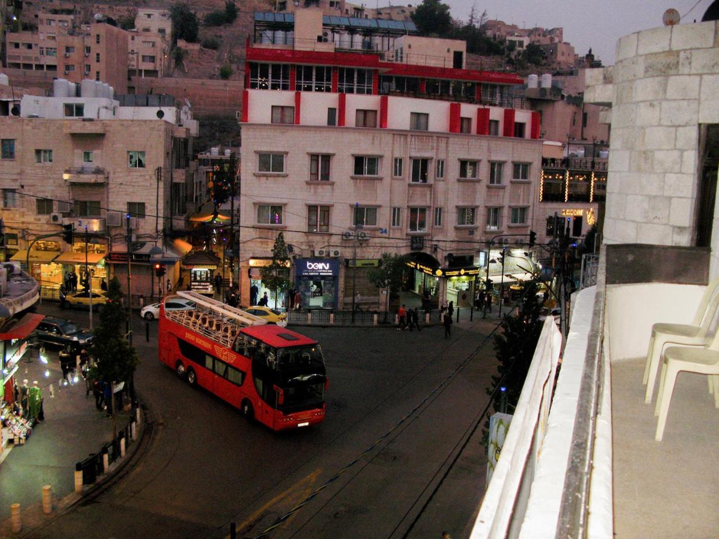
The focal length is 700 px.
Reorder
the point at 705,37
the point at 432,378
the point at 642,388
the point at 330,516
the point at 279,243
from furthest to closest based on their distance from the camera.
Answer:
the point at 279,243, the point at 432,378, the point at 330,516, the point at 705,37, the point at 642,388

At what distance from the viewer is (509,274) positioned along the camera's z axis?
147 feet

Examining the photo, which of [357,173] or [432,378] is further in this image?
[357,173]

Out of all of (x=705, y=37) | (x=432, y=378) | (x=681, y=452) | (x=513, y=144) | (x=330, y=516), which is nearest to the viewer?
(x=681, y=452)

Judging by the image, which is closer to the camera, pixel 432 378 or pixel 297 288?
pixel 432 378

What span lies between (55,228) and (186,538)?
29.9 metres

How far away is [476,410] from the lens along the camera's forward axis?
23875 millimetres

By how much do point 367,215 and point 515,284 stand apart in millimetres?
11078

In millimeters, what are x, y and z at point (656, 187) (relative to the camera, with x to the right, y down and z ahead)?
(3578, -990, 8430)

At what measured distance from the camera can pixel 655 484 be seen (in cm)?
370

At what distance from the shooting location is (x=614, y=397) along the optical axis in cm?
552

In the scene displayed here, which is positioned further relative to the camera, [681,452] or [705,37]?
[705,37]

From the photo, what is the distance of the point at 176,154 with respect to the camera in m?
43.6

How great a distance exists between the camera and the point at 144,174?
40.2 metres

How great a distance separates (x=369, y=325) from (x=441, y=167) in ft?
37.5

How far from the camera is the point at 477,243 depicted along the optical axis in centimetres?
4344

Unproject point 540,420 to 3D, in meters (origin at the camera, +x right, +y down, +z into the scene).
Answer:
(1.00, 0.83, 3.86)

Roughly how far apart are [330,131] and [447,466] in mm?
25117

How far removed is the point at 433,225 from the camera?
42.1m

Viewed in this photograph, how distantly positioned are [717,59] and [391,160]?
33.2 meters

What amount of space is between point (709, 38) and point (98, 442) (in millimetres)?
17906

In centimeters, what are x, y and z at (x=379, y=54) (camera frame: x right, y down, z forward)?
(130, -1409, 4584)

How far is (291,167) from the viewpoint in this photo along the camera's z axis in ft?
130
